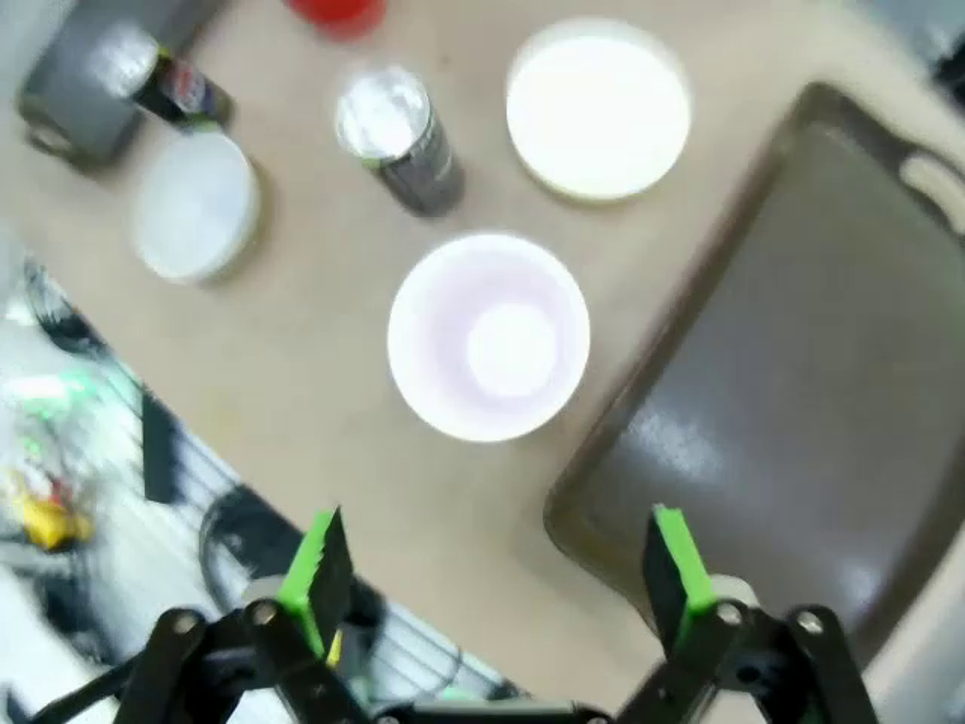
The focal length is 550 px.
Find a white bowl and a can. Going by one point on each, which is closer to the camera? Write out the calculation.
White bowl: pixel (490, 317), depth ≈ 36.0 cm
Can: pixel (386, 121), depth ≈ 26.1 cm
Comparison: 26.1 < 36.0
Closer: can
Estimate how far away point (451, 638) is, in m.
0.37
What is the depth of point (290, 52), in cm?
38.7
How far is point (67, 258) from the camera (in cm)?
42.9
